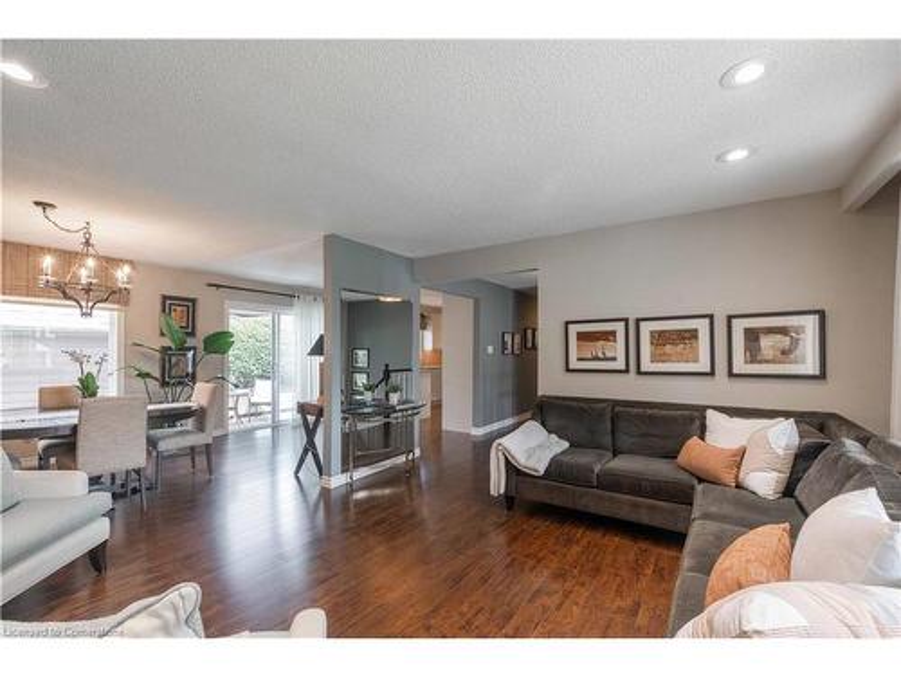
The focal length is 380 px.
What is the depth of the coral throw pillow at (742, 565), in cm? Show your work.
Endpoints: (704, 606), (789, 525)
Real size ≈ 36.9 cm
Apparent size = √((789 - 704)² + (606 - 525)²) = 117 px
Distance from the camera = focal length × real size / apparent size = 380 × 36.9 / 117 = 119.8 cm
